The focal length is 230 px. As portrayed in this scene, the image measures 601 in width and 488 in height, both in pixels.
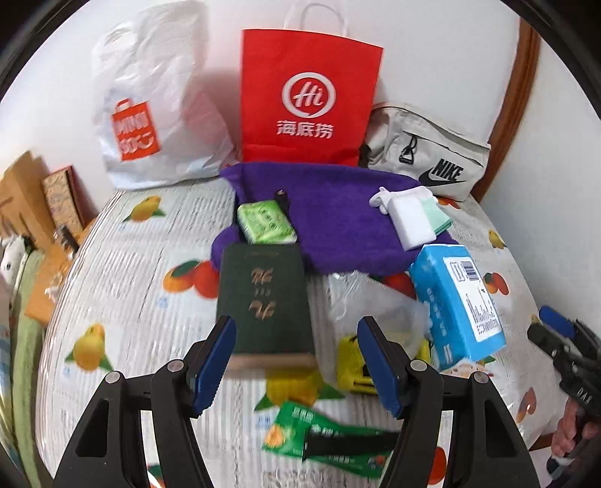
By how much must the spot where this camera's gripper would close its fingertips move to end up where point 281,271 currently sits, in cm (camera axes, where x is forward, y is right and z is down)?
(7.4, -1.3, -2.5)

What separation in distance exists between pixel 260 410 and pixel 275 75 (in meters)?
0.443

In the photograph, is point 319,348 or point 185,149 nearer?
point 319,348

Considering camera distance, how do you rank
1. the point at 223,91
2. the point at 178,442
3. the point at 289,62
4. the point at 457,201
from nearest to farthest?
1. the point at 178,442
2. the point at 289,62
3. the point at 223,91
4. the point at 457,201

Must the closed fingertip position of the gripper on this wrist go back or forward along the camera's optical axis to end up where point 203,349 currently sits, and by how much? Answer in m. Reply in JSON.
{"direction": "back", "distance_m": 0.047}

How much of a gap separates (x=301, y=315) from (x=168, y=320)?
15.2cm

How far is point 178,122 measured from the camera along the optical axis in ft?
0.832

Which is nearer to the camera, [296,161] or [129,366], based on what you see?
[129,366]

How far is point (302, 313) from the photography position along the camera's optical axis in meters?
0.183

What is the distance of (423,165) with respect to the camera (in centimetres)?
39.3

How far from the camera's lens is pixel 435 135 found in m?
0.358

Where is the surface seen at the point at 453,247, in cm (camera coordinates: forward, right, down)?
(26.1, 21.4, -1.7)

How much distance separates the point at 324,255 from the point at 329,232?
0.254ft

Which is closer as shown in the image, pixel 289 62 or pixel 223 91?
pixel 289 62

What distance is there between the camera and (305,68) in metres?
0.270

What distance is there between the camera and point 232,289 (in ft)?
0.618

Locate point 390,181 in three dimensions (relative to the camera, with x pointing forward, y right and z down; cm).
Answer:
(40.9, 18.4, -15.6)

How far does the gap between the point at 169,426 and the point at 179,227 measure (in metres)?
0.308

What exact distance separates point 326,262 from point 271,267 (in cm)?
7.7

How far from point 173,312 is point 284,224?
17.1cm

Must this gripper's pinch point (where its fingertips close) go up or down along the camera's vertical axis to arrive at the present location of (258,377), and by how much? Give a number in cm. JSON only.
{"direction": "down", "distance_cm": 6.7}

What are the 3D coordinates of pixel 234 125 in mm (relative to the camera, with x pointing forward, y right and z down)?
(383, -122, -265)

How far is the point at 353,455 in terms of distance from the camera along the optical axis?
152 millimetres

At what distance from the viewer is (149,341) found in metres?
0.202

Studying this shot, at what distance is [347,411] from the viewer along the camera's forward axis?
0.186 metres

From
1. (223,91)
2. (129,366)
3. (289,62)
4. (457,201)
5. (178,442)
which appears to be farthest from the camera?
(457,201)

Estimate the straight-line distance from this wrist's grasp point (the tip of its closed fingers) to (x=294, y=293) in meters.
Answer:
0.063
